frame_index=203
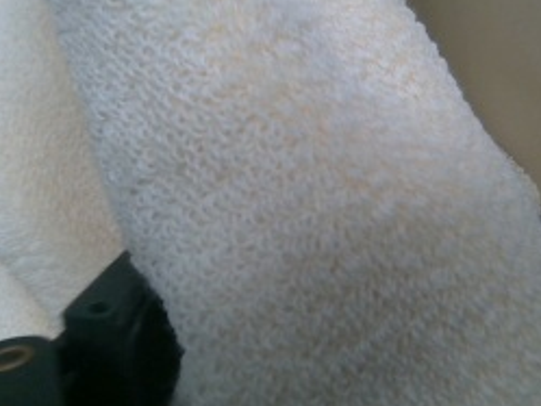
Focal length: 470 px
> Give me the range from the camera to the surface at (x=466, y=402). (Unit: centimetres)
6.3 cm
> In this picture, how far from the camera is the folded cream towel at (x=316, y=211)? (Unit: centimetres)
6.6 cm
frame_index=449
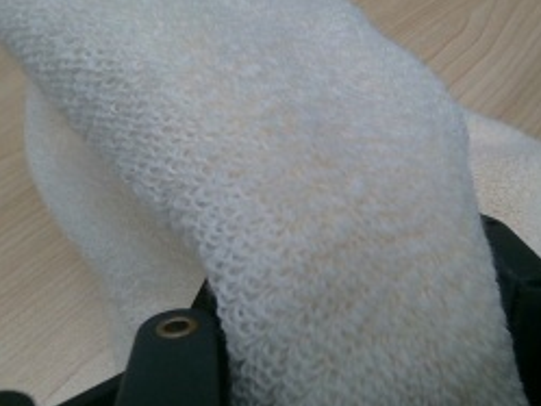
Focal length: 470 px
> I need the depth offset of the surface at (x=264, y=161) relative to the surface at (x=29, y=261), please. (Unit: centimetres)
-11.9 cm
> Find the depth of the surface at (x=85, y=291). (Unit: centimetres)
19.6 cm
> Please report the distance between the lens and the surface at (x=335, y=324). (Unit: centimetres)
7.0 cm
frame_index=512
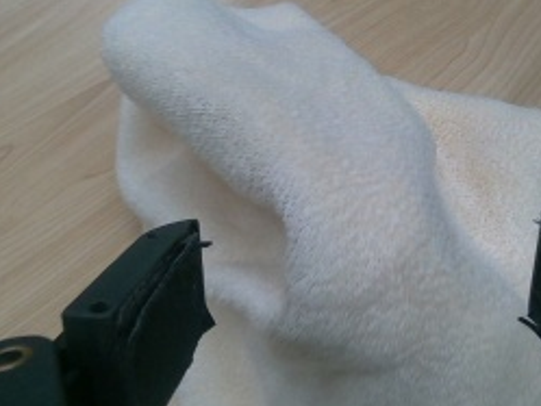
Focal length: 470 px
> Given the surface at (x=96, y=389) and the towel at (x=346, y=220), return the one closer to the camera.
The surface at (x=96, y=389)
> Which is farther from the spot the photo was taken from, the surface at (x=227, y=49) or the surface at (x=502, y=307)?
The surface at (x=227, y=49)
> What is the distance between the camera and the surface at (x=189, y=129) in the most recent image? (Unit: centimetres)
16.7 cm
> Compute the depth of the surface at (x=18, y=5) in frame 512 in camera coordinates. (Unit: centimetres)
35.3 cm
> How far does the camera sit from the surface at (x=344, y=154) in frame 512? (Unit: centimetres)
14.1 cm
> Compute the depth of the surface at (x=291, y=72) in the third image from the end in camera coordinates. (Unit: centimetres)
7.0 cm
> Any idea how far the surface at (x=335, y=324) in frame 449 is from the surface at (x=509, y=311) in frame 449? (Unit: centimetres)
2.9 cm
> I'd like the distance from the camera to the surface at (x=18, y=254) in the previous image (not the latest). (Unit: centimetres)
20.0 cm
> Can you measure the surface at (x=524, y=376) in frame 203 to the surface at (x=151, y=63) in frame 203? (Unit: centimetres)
7.0 cm
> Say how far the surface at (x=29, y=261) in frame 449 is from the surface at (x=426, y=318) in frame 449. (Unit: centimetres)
17.7 cm
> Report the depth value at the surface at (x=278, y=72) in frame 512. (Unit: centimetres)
17.0 cm
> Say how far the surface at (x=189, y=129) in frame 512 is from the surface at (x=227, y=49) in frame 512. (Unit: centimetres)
3.4 cm
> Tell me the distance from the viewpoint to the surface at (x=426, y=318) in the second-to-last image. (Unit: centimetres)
7.0 cm
